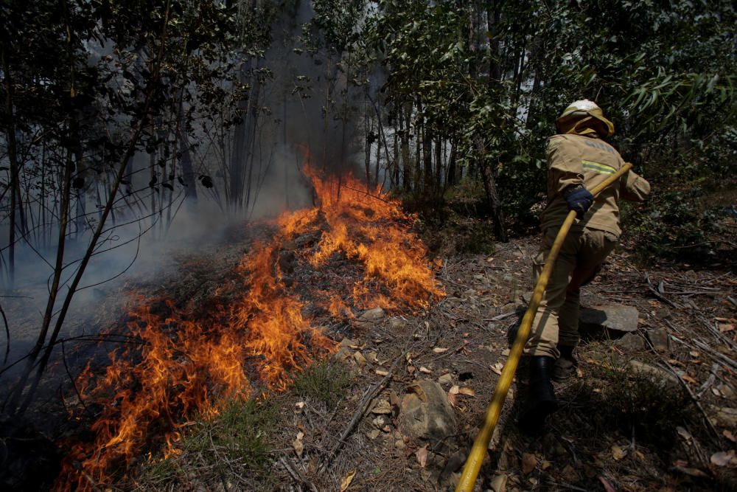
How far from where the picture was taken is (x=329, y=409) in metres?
2.46

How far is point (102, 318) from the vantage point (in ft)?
14.2

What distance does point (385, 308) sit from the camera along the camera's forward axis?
3789 millimetres

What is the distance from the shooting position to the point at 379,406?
2475 millimetres

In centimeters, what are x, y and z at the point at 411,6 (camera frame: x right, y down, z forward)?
(72, -398, 499)

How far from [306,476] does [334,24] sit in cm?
1119

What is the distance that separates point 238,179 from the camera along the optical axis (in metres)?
11.7

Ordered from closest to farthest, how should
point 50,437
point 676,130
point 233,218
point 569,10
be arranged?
point 50,437, point 676,130, point 569,10, point 233,218

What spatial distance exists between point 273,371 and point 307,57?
46.9 ft

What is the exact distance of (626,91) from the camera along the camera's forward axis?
3.51 metres

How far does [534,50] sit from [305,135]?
9688mm

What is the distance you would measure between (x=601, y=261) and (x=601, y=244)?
0.71 feet

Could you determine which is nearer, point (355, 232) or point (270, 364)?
point (270, 364)

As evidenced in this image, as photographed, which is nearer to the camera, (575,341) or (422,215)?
(575,341)

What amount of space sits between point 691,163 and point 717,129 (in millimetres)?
2438

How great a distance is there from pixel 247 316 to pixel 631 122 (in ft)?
21.5

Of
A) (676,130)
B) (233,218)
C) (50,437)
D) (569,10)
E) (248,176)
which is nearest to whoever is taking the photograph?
(50,437)

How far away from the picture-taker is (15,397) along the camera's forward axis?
231cm

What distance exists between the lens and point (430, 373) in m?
2.81

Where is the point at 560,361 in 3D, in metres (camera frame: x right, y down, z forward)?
(1.68, 1.02, 2.64)

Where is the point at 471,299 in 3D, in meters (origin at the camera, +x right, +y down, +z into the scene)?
(1.36, 0.71, 3.98)

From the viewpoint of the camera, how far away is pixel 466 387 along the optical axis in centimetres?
266

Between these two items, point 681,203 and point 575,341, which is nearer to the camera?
point 575,341
